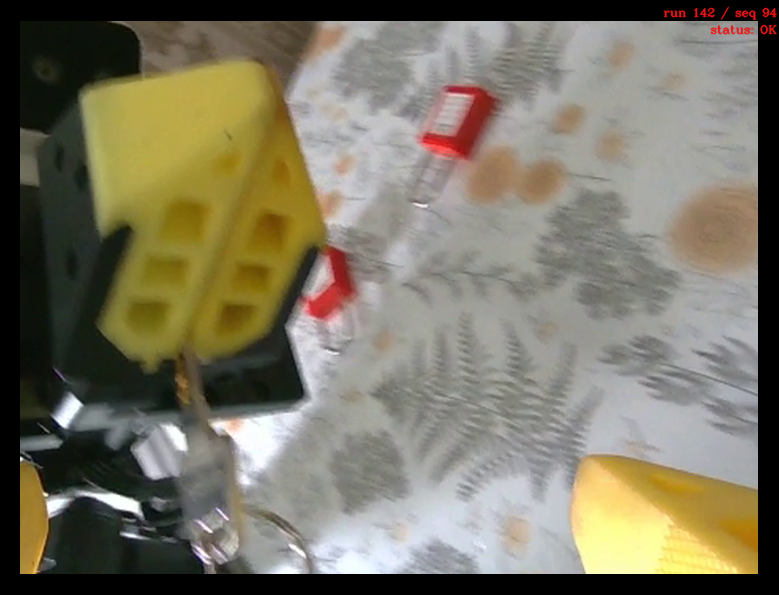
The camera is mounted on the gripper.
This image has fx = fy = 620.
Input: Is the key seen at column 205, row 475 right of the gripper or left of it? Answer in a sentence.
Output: I'm going with left.
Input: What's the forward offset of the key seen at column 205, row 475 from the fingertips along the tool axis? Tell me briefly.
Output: About 26 mm.
